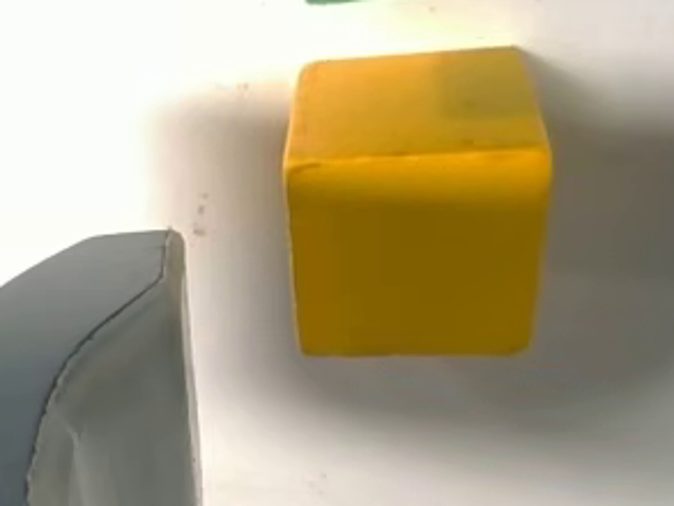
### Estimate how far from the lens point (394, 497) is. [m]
0.243 m

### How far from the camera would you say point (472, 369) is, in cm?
21.7 cm

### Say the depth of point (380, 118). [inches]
6.0 in

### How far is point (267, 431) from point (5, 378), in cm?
15.1 cm

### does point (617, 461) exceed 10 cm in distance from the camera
yes

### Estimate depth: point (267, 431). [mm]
231 mm

